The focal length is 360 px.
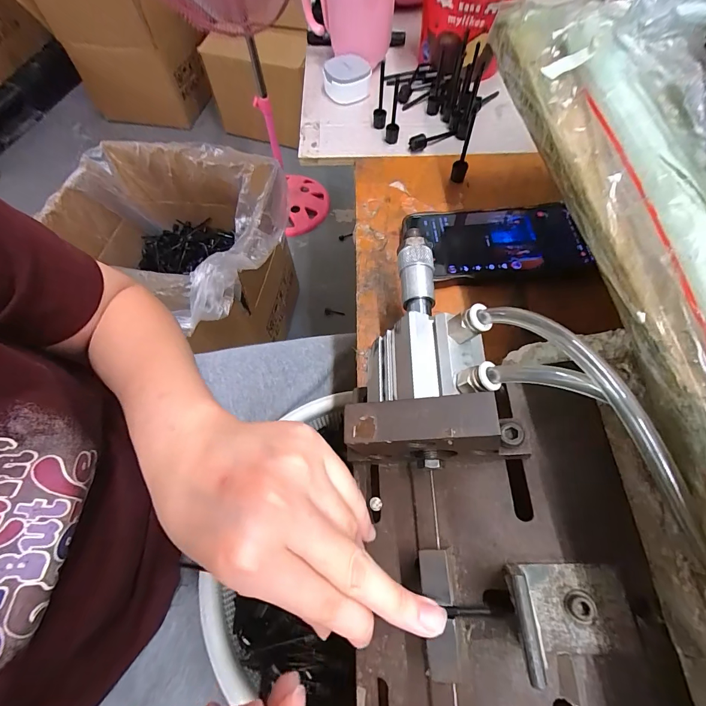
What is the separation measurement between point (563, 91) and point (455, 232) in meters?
0.131

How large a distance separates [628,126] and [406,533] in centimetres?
24.3

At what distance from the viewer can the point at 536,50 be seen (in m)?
0.230

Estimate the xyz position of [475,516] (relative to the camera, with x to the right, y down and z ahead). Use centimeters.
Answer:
(6.9, 9.2, 20.1)

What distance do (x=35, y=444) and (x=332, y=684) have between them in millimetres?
334

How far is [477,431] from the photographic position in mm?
152

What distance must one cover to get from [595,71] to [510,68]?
0.070 metres

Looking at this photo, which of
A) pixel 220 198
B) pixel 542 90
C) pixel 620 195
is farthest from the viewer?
pixel 220 198

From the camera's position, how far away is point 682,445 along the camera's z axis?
0.129m

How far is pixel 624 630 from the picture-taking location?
159 millimetres

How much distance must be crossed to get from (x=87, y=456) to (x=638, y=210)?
0.336 meters

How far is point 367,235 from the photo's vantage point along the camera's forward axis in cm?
34.4

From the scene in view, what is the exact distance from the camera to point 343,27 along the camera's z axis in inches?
16.78

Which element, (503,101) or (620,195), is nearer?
(620,195)

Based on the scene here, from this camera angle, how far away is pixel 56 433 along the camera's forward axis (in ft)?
0.684

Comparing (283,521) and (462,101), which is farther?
(462,101)

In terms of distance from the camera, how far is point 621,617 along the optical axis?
0.160 metres

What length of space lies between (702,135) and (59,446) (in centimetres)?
38.7

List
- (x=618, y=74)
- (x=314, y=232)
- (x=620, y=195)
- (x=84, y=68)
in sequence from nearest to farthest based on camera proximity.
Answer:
1. (x=620, y=195)
2. (x=618, y=74)
3. (x=314, y=232)
4. (x=84, y=68)

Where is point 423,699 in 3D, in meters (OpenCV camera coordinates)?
(0.035, 0.171, 0.176)

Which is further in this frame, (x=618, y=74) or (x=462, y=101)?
(x=462, y=101)

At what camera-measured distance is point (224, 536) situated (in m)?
0.131

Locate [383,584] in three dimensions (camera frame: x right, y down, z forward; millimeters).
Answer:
(13, 101, 155)
